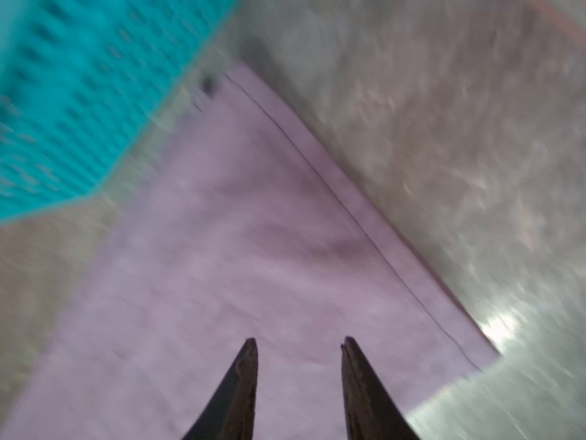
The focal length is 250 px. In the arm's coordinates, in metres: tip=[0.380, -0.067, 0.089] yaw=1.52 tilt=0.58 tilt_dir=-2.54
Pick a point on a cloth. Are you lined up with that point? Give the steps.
Cloth: pixel (250, 248)
Going straight down, the gripper lands at: (333, 295)
Error right in the picture ≈ -0.058 m
Error up in the picture ≈ 0.026 m
Picture right, in the arm's axes = (cos(yaw), sin(yaw)) = (cos(1.52), sin(1.52)) = (0.051, 0.999)
Picture up, in the arm's axes = (-sin(yaw), cos(yaw)) = (-0.999, 0.051)
Move = error right × picture right + error up × picture up = -0.058 × (0.051, 0.999) + 0.026 × (-0.999, 0.051) = (-0.029, -0.057) m
New position = tip + move = (0.380, -0.067) + (-0.029, -0.057) = (0.351, -0.124) m
Distance to move = √((-0.029)² + (-0.057)²) = 0.064 m
Lined up (within 0.02 m)? 0.064 ≥ 0.02, so no
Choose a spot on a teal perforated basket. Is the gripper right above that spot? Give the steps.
Teal perforated basket: pixel (62, 84)
Going straight down, the gripper lands at: (333, 295)
Error right in the picture ≈ -0.114 m
Error up in the picture ≈ 0.108 m
Picture right, in the arm's axes = (cos(yaw), sin(yaw)) = (cos(1.52), sin(1.52)) = (0.051, 0.999)
Picture up, in the arm's axes = (-sin(yaw), cos(yaw)) = (-0.999, 0.051)
Move = error right × picture right + error up × picture up = -0.114 × (0.051, 0.999) + 0.108 × (-0.999, 0.051) = (-0.114, -0.108) m
New position = tip + move = (0.380, -0.067) + (-0.114, -0.108) = (0.266, -0.175) m
Distance to move = √((-0.114)² + (-0.108)²) = 0.157 m
Lined up (within 0.02 m)? 0.157 ≥ 0.02, so no
